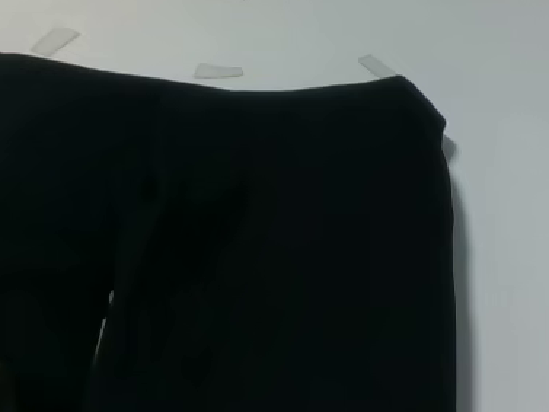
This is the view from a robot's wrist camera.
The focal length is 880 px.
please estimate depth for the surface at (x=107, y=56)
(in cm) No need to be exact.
57
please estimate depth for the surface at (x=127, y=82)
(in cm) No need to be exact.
51
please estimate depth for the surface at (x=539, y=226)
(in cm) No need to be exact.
49
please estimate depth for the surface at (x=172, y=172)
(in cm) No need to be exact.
46
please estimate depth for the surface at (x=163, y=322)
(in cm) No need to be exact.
39
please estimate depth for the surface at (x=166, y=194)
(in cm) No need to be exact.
45
